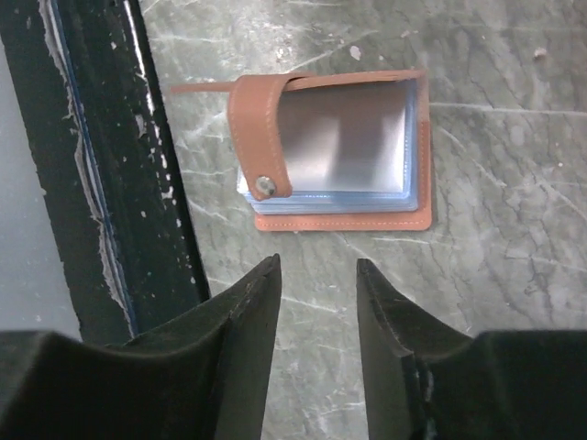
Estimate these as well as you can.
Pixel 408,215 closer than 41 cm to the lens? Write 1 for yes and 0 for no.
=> 1
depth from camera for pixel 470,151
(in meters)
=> 0.202 m.
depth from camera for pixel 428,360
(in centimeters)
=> 4.1 cm.
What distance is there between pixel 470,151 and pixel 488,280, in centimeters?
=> 7.0 cm.
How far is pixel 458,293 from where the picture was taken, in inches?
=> 8.4 in.
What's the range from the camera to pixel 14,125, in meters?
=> 0.328 m.
